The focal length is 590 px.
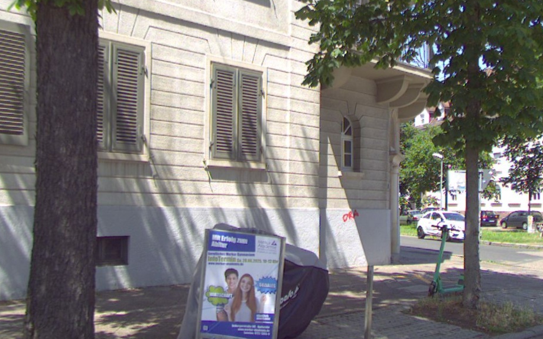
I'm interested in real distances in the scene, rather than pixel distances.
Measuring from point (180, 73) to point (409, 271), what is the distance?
6.30 meters

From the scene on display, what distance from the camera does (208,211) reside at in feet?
33.8

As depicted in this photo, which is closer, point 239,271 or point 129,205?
point 239,271

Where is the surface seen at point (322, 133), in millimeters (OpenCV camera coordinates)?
(1090, -750, 12817)

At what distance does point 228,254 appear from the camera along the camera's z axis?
4.88 meters

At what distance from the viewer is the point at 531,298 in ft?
32.2

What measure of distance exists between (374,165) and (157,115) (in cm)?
617

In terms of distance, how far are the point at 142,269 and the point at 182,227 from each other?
1.00 m

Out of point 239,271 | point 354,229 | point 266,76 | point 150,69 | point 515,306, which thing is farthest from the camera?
point 354,229

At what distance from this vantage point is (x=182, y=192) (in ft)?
32.9

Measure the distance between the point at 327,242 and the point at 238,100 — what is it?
12.7 ft

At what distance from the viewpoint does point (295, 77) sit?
11.9 m

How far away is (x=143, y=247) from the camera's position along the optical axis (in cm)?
940

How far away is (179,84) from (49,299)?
4.10 metres

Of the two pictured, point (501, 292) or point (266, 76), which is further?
point (266, 76)

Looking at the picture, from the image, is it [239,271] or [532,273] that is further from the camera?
[532,273]

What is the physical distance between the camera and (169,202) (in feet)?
32.2

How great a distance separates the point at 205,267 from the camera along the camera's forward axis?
4860 millimetres

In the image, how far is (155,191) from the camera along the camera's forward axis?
9.69 metres

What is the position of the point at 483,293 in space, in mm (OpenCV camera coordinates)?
(3570, 2018, 9974)

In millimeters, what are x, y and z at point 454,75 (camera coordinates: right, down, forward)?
(2583, -1283, 8532)

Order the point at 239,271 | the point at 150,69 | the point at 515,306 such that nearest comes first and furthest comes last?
1. the point at 239,271
2. the point at 515,306
3. the point at 150,69

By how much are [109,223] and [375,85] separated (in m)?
7.62
